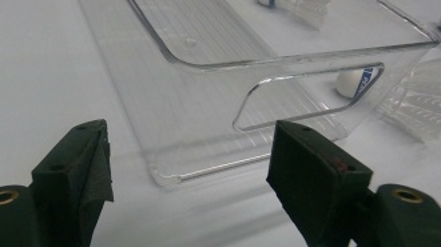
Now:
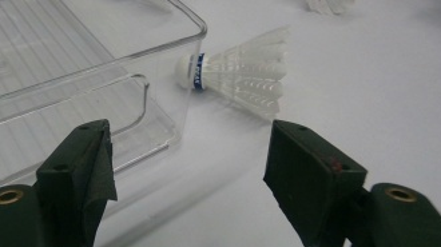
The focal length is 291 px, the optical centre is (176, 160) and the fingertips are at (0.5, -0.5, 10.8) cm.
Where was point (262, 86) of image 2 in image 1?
[439, 103]
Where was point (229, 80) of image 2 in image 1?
[398, 95]
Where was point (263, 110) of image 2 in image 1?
[428, 126]
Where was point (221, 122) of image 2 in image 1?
[377, 130]
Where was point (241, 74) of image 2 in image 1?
[415, 90]
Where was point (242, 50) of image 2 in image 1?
[418, 68]
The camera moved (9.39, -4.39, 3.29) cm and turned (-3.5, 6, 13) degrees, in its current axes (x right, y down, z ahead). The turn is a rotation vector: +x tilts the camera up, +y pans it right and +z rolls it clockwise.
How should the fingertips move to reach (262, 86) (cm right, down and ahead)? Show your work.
In image 1: (439, 103)
Lens distortion: small
Without the rotation = (439, 103) rotated by (3.5, -6, -13) degrees = (373, 39)
Parallax in x = 373 - 262 = 111 px
Pixels from centre = 373 - 176 = 197 px
Depth = (focal length · move right - pixels from centre · move ahead) / parallax = (291 · 9.39 - 197 · 3.29) / 111 = (2732.49 - 648.13) / 111 = 2084.36 / 111 = 18.8 cm
Right of the camera = (x - centre x) · depth / focal length = (262 - 176) · 18.8 / 291 = 5.6 cm
Down from the camera = (y - centre y) · depth / focal length = (86 - 160) · 18.8 / 291 = -4.8 cm
From the fingertips = (right, down, depth) - fingertips = (5.6, -4.8, 18.8) - (0.5, -0.5, 10.8) = (5.1, -4.3, 8.0) cm
Is that point where the fingertips would close? no
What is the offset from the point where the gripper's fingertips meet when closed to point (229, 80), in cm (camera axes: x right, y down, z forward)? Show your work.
In image 1: (398, 95)
Lens distortion: small
Without the rotation = (398, 95) rotated by (3.5, -6, -13) degrees = (337, 38)
Parallax in x = 337 - 229 = 108 px
Pixels from centre = 337 - 176 = 161 px
Depth = (focal length · move right - pixels from centre · move ahead) / parallax = (291 · 9.39 - 161 · 3.29) / 108 = (2732.49 - 529.69) / 108 = 2202.8 / 108 = 20.4 cm
Right of the camera = (x - centre x) · depth / focal length = (229 - 176) · 20.4 / 291 = 3.7 cm
Down from the camera = (y - centre y) · depth / focal length = (80 - 160) · 20.4 / 291 = -5.6 cm
From the fingertips = (right, down, depth) - fingertips = (3.7, -5.6, 20.4) - (0.5, -0.5, 10.8) = (3.2, -5.1, 9.6) cm
Is that point where the fingertips would close? no
